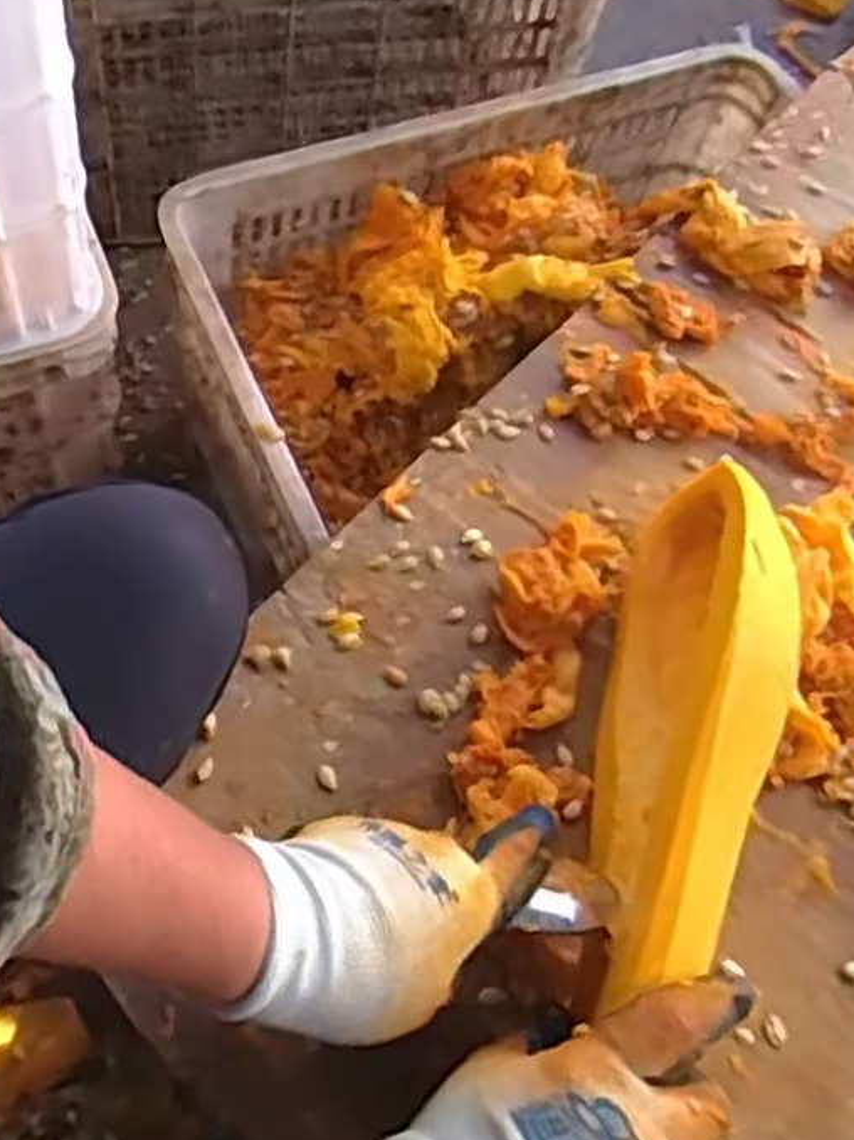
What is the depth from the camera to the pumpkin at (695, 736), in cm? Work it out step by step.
Opposite edges: (730, 458), (624, 1008)
Actual size across the line of sight ≈ 25.6 cm
Size in the image = √((730 - 624)² + (1008 - 458)²) = 560 px
Focal length ≈ 1100 px
Depth = focal length · actual size / size in the image = 1100 · 25.6 / 560 = 50.3 cm
